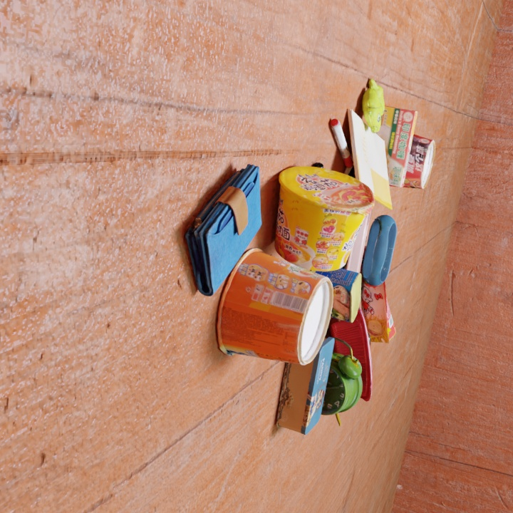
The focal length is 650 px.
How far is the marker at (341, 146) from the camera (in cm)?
112.2
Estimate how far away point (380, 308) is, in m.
1.39
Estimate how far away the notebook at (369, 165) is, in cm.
121.4
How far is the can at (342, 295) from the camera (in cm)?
117.7
